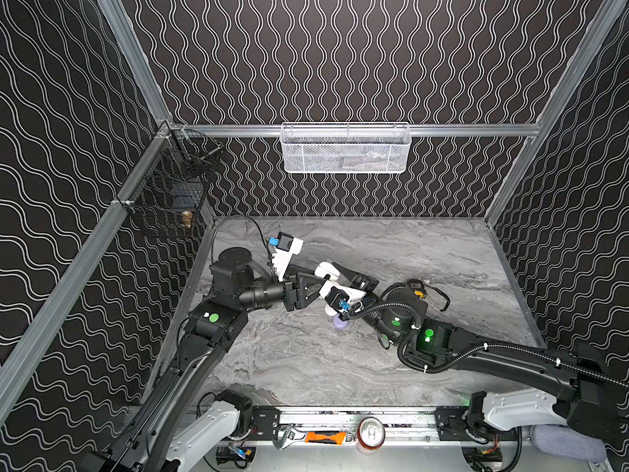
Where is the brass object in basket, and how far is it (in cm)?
(186, 216), 82.5 cm
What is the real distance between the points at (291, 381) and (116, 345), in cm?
45.6
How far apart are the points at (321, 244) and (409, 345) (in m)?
0.668
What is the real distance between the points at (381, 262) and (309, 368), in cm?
45.4
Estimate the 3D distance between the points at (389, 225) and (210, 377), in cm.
82.9
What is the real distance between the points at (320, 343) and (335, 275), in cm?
36.0
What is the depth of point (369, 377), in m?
0.837
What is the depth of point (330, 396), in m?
0.809
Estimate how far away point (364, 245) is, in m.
1.141
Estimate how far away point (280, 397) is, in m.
0.806
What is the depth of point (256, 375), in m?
0.841
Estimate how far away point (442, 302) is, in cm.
98.7
